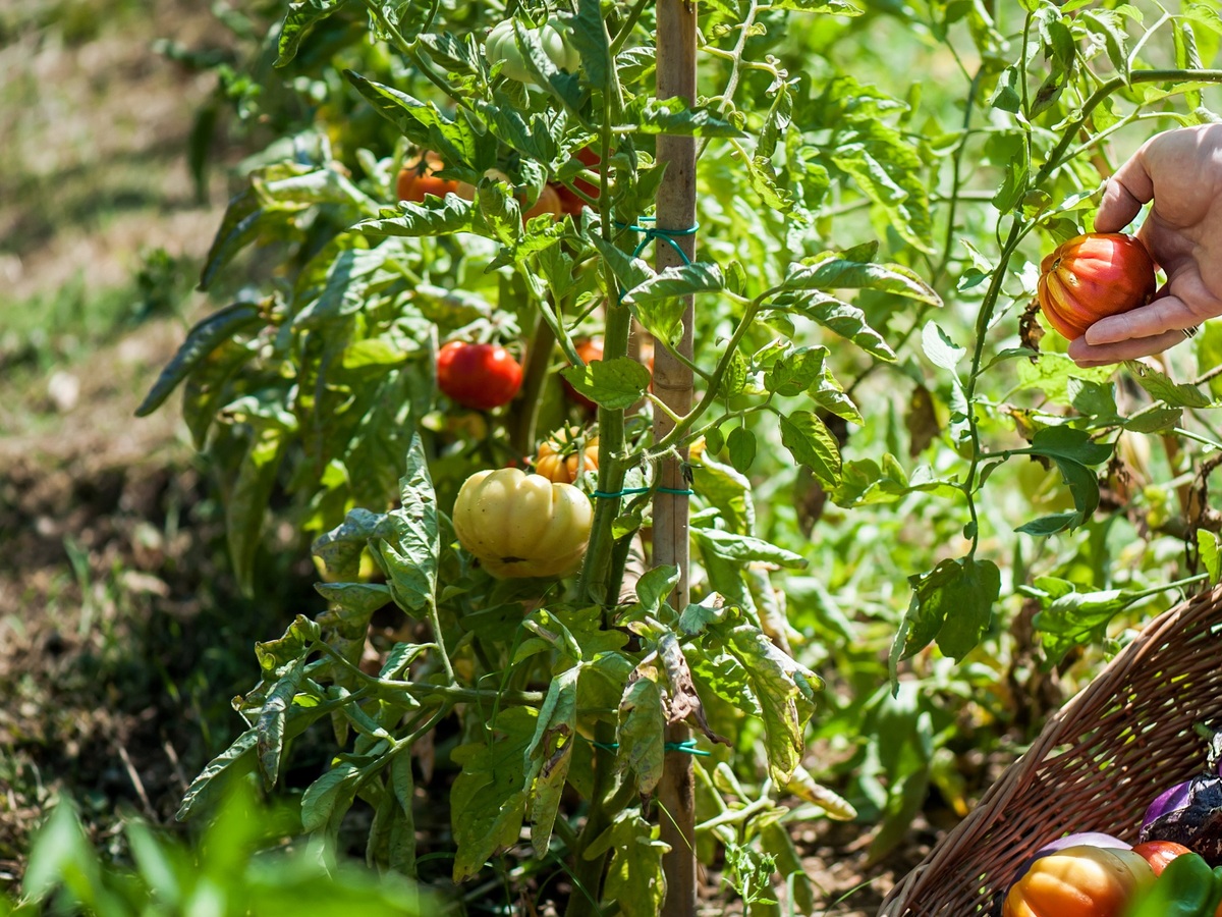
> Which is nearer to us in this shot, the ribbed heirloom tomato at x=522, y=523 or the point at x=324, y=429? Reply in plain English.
Measured from the camera, the closer of the ribbed heirloom tomato at x=522, y=523 and the point at x=324, y=429 is the ribbed heirloom tomato at x=522, y=523.
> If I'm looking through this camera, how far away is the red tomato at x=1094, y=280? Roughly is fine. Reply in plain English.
The red tomato at x=1094, y=280 is at a depth of 1.15 metres.
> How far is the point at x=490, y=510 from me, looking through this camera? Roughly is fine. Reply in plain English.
Measured from the camera, the point at x=490, y=510 is 1.16 metres away.
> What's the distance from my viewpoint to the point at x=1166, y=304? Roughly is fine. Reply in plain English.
The camera is separated from the point at x=1166, y=304 by 1.16 metres.
